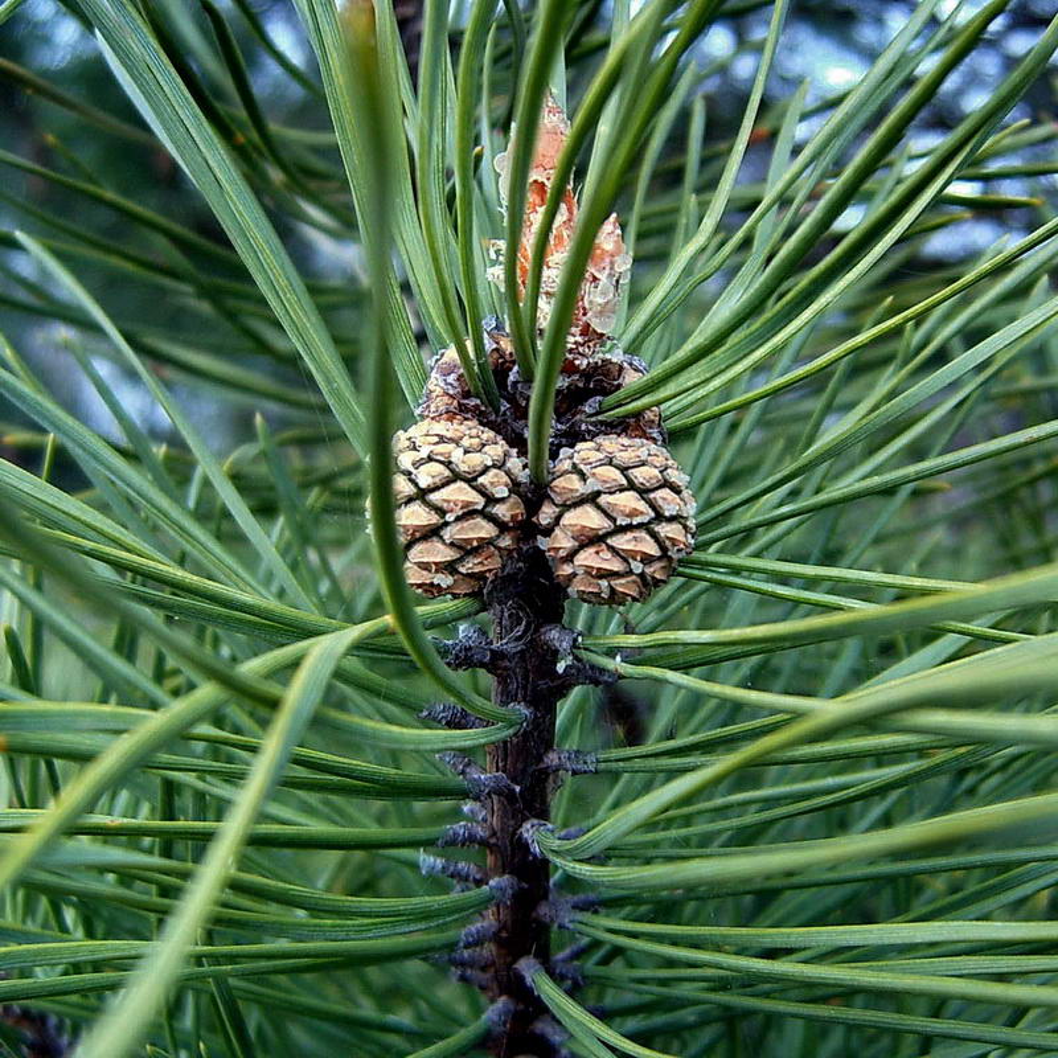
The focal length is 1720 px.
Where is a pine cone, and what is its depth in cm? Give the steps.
Position in the image: (455, 504)
Edges: (455, 594), (456, 418)
Apparent span = √((456 - 455)² + (594 - 418)²) = 176 px
Physical span ≈ 1.5 cm
Distance from the camera = focal length · physical span / apparent span = 1720 · 1.5 / 176 = 14.7 cm
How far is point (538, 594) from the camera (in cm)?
15.7
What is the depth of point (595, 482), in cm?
14.7
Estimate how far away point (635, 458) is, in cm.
15.0
